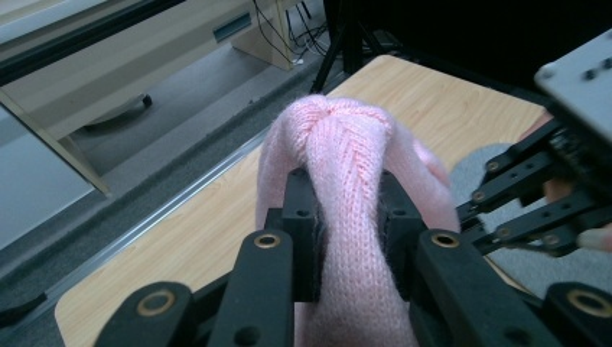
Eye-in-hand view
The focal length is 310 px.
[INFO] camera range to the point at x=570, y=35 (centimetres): 109.3
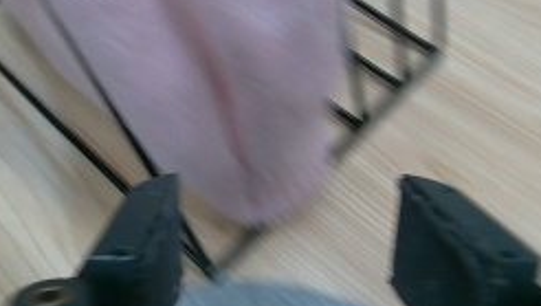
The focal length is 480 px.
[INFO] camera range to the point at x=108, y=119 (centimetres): 21.5
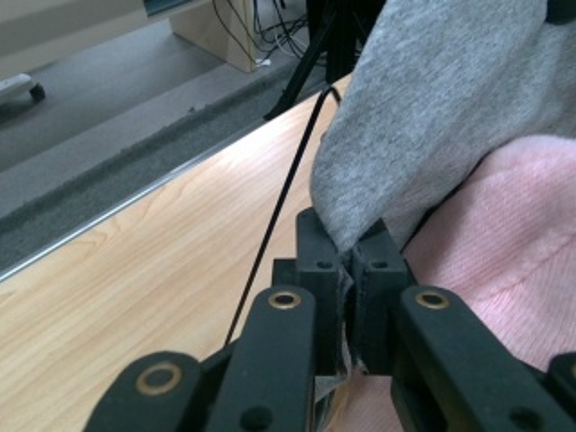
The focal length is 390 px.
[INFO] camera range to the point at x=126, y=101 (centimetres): 150.9
